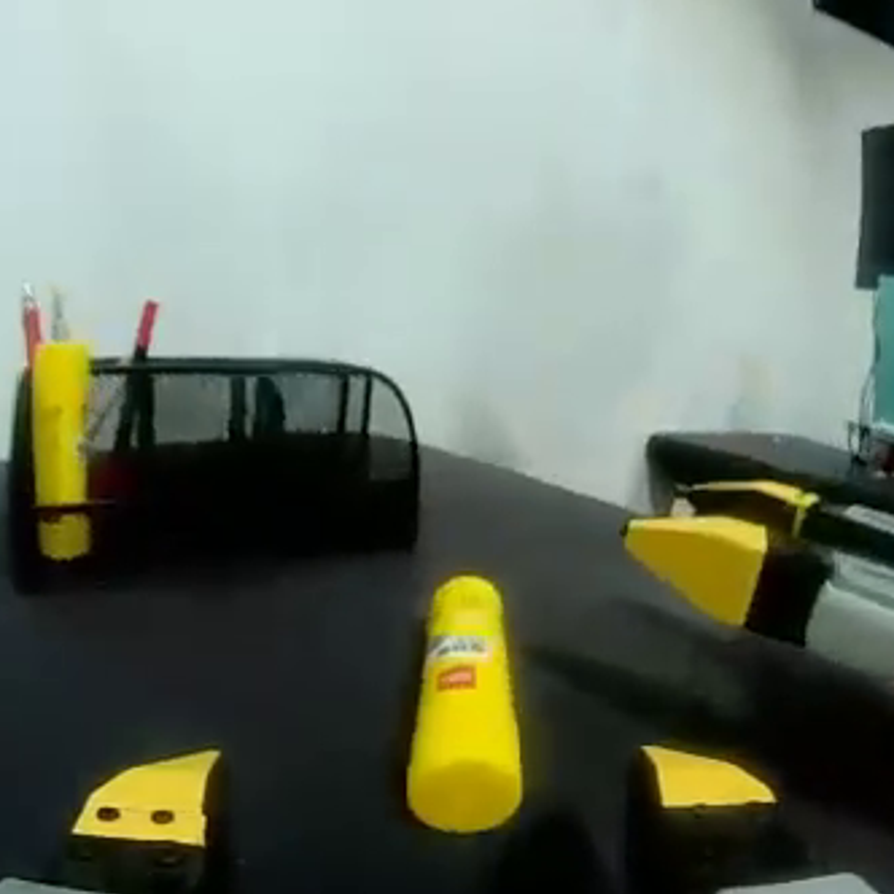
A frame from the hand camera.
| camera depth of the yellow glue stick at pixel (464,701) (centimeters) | 15.0 |
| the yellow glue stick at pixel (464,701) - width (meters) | 0.027 |
